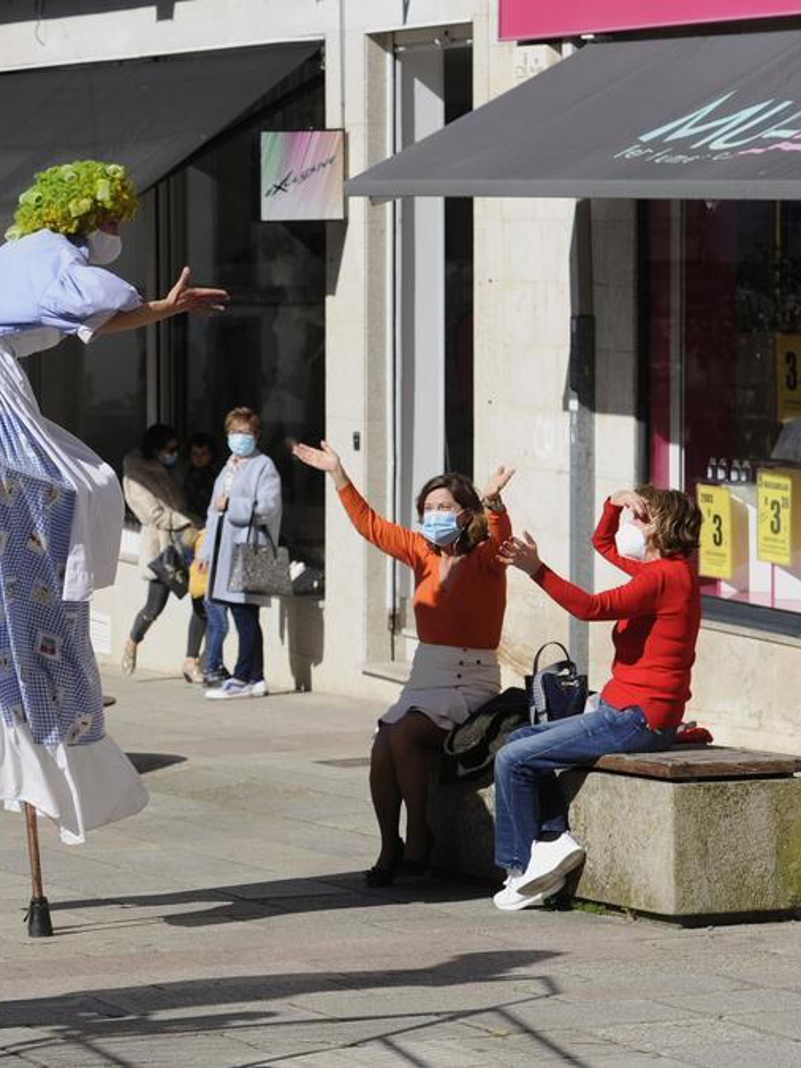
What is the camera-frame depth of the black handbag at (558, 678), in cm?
972.7
